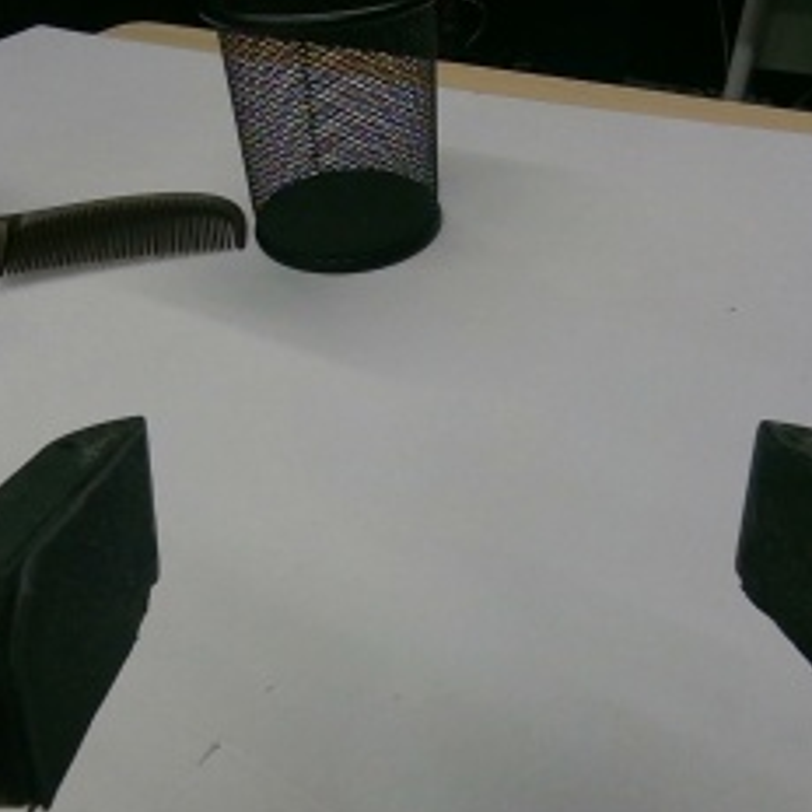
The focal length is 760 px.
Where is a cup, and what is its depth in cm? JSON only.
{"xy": [327, 54], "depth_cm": 25.4}
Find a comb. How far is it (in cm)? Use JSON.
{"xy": [141, 229], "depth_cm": 33.5}
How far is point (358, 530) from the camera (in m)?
0.214
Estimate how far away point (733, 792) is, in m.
0.156
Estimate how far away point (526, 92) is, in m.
0.494
